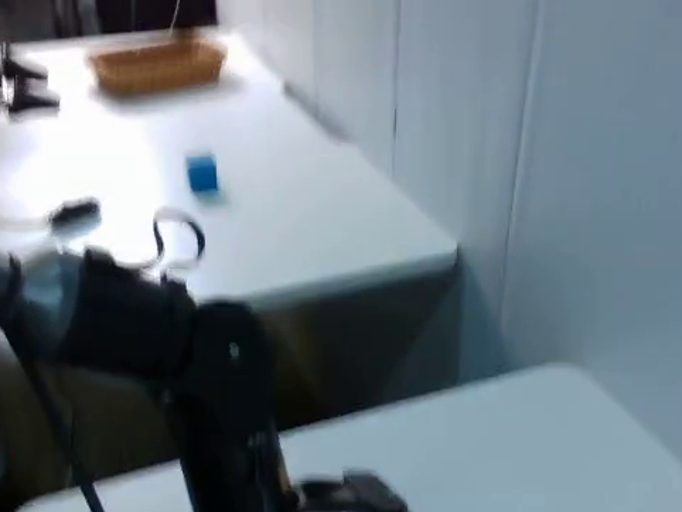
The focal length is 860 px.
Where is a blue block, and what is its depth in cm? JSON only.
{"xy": [201, 171], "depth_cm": 151.4}
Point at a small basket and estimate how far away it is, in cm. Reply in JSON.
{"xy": [157, 64], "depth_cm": 210.2}
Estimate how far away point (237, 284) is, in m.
1.258
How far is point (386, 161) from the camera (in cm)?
154.3
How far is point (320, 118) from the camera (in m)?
1.830
